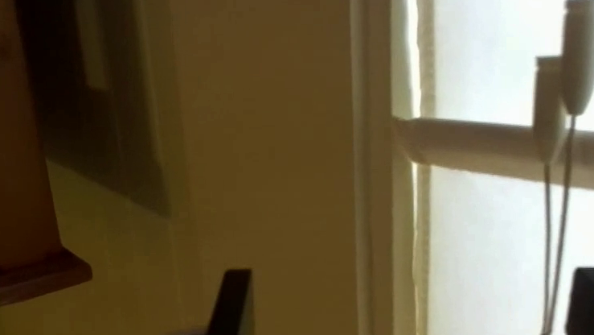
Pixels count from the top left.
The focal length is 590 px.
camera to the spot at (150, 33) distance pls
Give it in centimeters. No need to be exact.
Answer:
It's roughly 41 cm from the lens.
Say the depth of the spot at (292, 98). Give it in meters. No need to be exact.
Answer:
It's roughly 0.27 m from the lens.
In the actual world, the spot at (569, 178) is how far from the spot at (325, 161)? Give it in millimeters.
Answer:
105 mm or so.
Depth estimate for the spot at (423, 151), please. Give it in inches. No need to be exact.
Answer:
I'd say 9 in.
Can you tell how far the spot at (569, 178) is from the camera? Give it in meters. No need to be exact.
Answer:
I'd estimate 0.18 m.
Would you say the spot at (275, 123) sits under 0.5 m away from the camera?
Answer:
yep
